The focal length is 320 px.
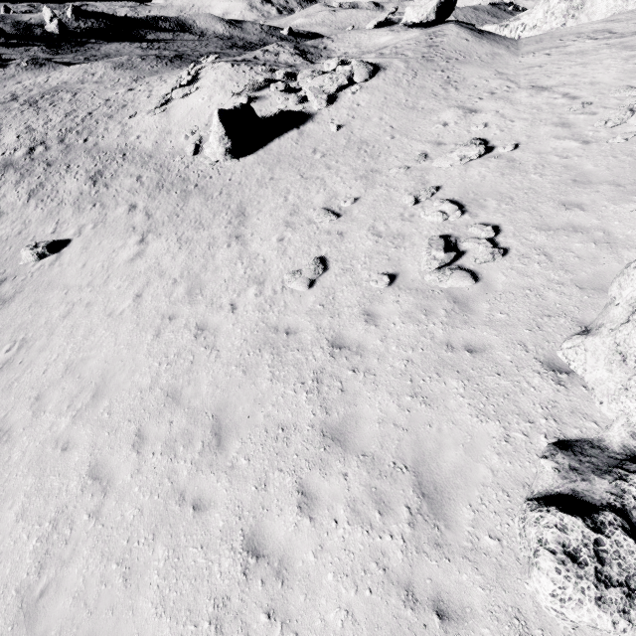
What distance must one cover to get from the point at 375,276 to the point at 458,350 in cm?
297

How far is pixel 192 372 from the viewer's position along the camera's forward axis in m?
8.16

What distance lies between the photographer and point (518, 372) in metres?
5.81

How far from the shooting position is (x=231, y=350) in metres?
8.31

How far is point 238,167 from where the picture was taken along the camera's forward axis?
53.9 ft

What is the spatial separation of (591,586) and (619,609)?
27 cm

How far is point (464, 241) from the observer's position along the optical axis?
8.31 meters

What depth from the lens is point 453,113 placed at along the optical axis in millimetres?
14273

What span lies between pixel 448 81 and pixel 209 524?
21598 millimetres

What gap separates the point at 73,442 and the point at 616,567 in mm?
10073

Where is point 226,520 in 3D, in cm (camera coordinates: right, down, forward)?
(-161, 354, 557)

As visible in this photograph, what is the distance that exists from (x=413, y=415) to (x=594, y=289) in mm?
4565

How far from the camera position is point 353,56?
25422mm

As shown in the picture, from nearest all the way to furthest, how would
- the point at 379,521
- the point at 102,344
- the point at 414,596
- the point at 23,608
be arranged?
the point at 414,596 → the point at 379,521 → the point at 23,608 → the point at 102,344

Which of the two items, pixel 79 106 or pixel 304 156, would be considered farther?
pixel 79 106

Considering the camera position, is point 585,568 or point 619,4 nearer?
point 585,568

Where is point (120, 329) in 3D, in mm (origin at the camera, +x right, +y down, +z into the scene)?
(-6329, 367, 10203)

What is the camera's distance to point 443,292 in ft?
24.8

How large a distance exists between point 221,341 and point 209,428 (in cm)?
250

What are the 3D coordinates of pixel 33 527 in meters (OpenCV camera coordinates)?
(-5.81, 4.27, 6.48)

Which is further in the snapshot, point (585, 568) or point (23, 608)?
point (23, 608)

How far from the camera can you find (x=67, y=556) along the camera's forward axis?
5.91m

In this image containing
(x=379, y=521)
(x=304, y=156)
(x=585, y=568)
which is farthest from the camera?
(x=304, y=156)
